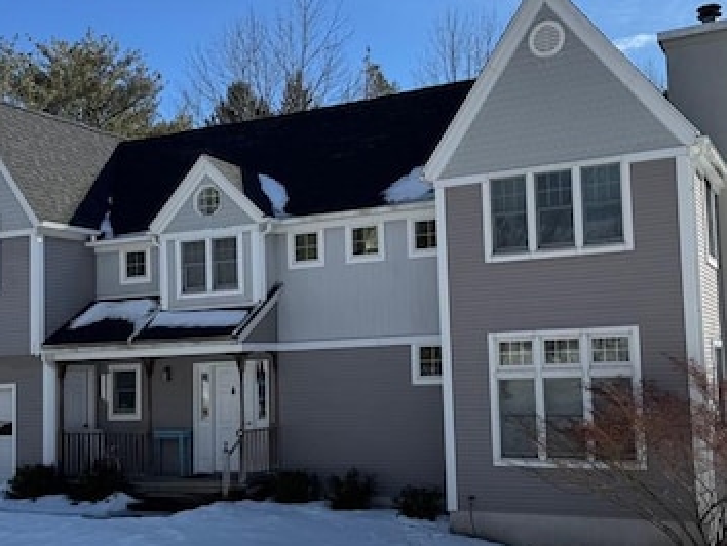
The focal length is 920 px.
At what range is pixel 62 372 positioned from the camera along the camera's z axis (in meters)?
20.1

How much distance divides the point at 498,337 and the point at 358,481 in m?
4.05

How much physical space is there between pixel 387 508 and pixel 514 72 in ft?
26.6

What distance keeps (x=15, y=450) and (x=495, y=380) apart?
11.2 meters

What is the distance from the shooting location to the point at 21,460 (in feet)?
65.5

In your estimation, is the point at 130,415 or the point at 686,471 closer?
the point at 686,471

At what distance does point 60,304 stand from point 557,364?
11281mm

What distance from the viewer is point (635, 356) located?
14.1 m

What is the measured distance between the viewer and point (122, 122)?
39108 millimetres

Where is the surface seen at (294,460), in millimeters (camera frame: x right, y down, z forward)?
(-1348, 3697, 18024)

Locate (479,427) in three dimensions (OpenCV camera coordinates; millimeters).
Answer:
(1930, 2577, 15148)

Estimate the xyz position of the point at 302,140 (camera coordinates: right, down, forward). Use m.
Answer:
(-1.38, -3.02, 21.12)

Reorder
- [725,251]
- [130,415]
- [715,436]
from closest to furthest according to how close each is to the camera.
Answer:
[715,436] < [725,251] < [130,415]

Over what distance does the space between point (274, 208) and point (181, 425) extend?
16.7 ft

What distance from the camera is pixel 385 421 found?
17353mm

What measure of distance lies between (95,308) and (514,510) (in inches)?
422

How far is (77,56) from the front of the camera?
39835 mm

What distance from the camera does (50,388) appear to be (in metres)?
19.9

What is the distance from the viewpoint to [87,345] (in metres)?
18.9

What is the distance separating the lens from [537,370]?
48.6ft

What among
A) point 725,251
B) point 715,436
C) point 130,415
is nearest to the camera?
point 715,436

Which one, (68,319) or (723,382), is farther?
(68,319)

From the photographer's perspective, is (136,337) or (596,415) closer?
(596,415)
